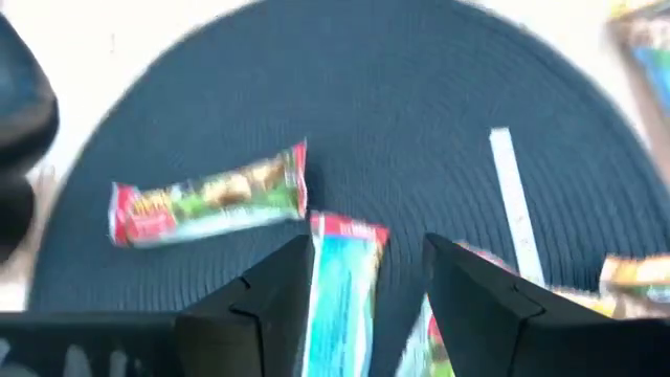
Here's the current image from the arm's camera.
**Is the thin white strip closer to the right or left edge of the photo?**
right

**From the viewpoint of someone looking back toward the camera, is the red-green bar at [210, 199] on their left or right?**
right

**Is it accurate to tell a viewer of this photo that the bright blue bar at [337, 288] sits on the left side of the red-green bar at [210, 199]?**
no

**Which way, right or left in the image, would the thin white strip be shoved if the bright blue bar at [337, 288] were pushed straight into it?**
right

